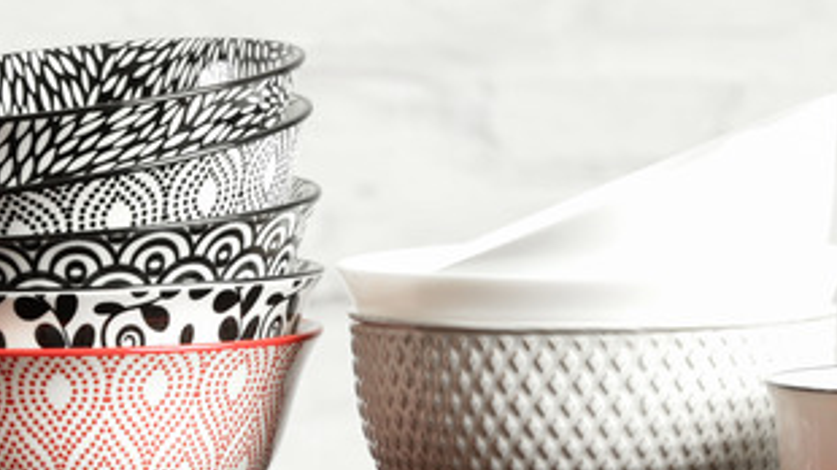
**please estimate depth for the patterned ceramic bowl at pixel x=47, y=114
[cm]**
112.8 centimeters

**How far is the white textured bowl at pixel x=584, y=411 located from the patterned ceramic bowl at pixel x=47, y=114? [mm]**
195 millimeters

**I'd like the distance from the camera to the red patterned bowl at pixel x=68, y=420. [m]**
1.140 meters

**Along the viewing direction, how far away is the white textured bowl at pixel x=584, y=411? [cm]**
112.5 centimeters

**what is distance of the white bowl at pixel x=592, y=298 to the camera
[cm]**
112.2 centimeters

